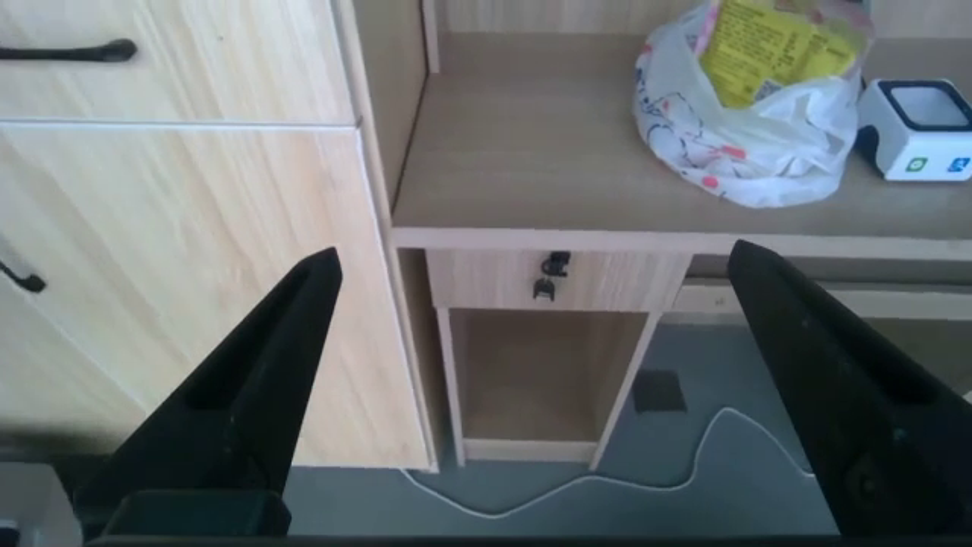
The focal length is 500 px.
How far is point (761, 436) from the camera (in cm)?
109.0
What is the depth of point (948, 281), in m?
0.596
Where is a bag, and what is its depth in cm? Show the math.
Location: (761, 154)
Edge pixels: (637, 70), (847, 154)
Size in pixels = sqrt((847 - 637)**2 + (154 - 70)**2) = 226 px
Real size ~ 23.6 cm
Depth = focal length * real size / size in pixels = 500 * 23.6 / 226 = 52.2 cm
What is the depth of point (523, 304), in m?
0.597
